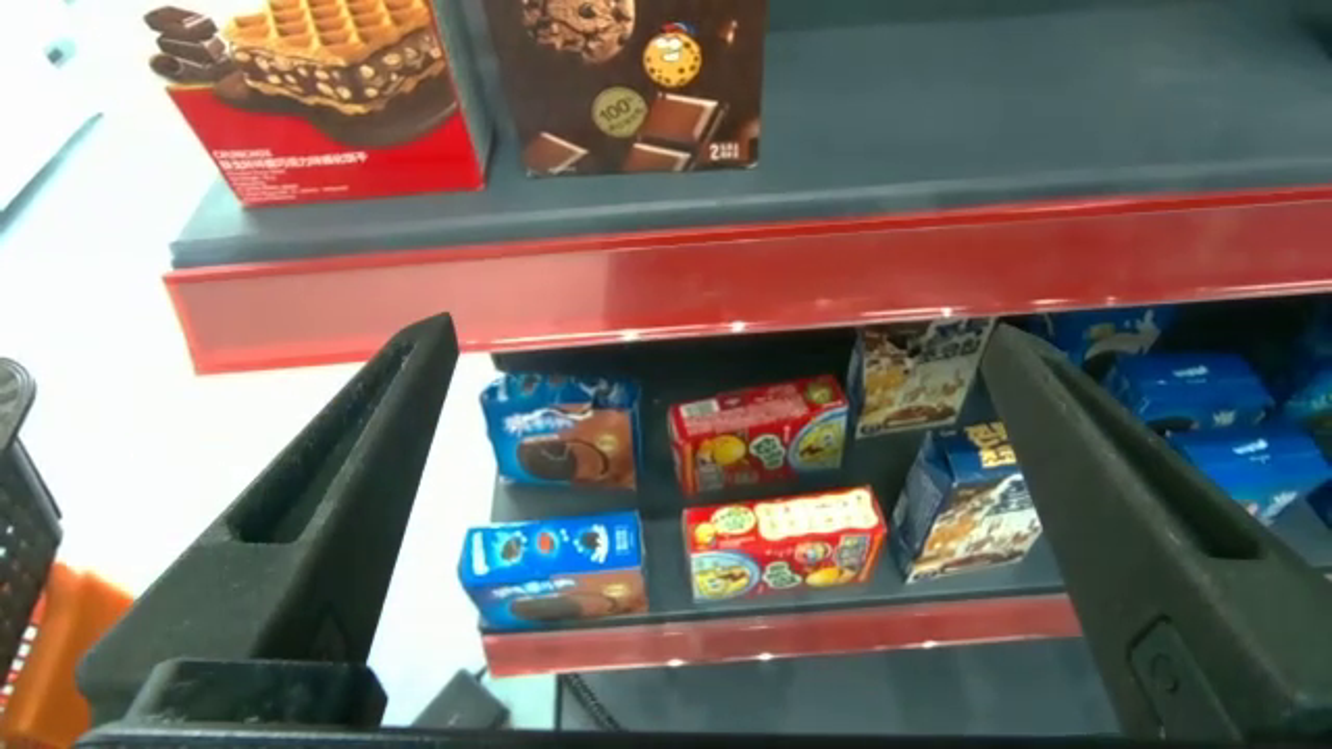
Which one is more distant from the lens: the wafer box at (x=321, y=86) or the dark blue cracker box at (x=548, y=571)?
dark blue cracker box
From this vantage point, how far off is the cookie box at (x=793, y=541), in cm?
48.4
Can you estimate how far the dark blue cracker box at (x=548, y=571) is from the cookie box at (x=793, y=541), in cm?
17.4
